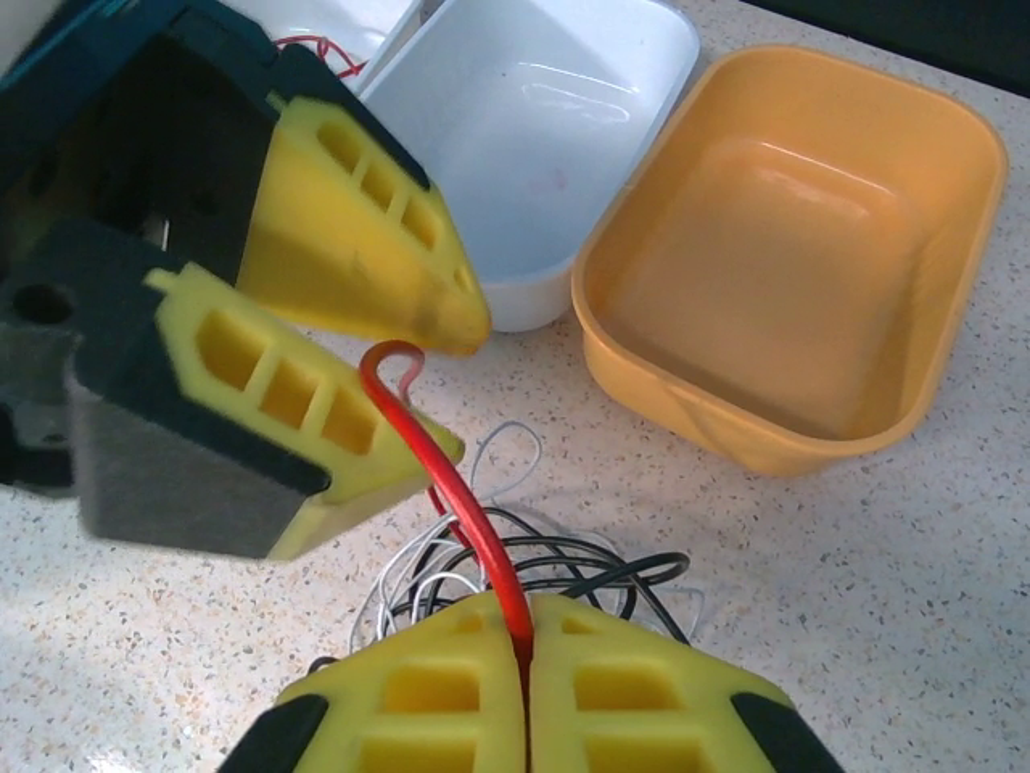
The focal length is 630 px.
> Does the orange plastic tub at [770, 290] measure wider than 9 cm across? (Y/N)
Y
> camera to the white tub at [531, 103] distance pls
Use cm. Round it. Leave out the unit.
44
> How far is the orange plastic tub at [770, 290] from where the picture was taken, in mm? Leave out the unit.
360
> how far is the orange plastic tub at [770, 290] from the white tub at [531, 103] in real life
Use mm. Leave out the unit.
213
